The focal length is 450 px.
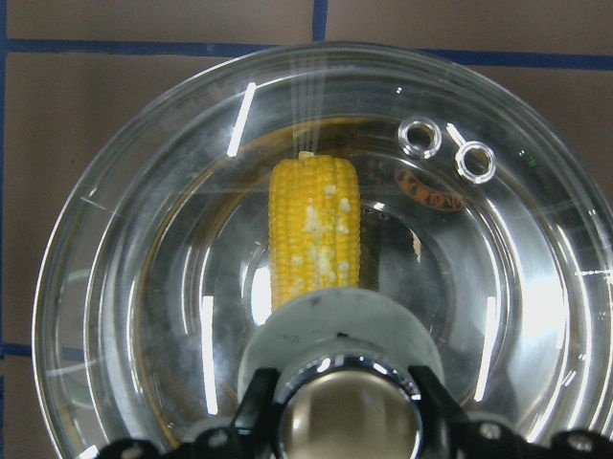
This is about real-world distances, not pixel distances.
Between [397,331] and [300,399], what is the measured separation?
0.149 feet

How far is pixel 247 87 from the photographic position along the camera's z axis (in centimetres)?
19.3

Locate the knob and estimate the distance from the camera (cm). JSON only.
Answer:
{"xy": [350, 420], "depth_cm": 12.4}

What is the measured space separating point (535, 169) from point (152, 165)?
167 millimetres

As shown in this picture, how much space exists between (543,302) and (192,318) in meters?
0.194

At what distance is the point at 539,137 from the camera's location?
0.183 meters

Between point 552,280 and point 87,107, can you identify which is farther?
point 87,107

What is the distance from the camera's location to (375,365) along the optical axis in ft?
0.430

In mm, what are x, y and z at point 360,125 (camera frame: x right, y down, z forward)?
(25, -50, 213)

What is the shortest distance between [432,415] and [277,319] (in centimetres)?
6.0

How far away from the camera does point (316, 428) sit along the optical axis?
0.405ft

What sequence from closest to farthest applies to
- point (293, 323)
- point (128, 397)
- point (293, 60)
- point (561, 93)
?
point (293, 323) < point (293, 60) < point (128, 397) < point (561, 93)

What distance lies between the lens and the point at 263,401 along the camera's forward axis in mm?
130

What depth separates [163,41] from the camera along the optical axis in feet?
1.072

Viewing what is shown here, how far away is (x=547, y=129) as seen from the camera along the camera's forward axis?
180 millimetres

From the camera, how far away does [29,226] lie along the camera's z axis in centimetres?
34.6

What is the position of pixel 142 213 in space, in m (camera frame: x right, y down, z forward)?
(-0.077, -0.007, 0.207)

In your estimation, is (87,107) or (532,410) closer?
(532,410)
